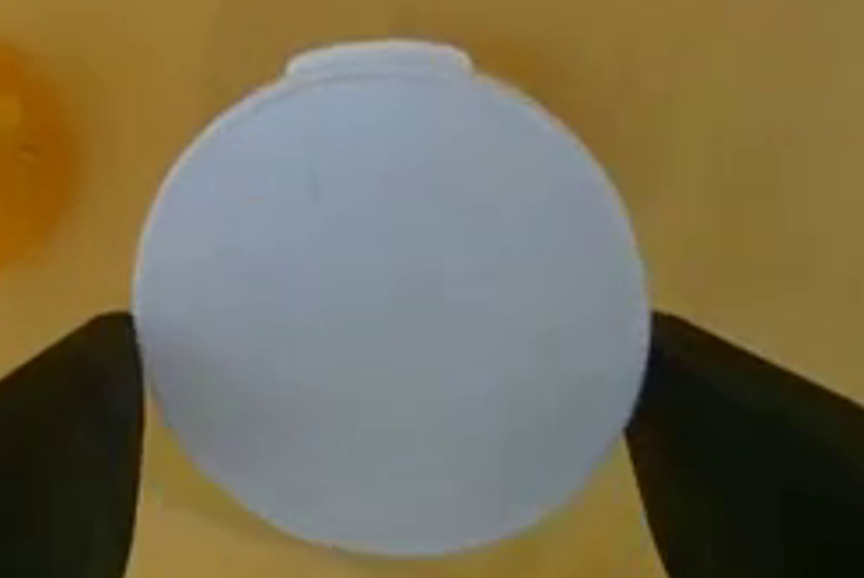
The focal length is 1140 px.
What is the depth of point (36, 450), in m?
0.077
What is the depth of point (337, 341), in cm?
9.8
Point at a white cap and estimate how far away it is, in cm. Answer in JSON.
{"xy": [390, 260], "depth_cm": 9.6}
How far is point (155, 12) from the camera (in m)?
0.167
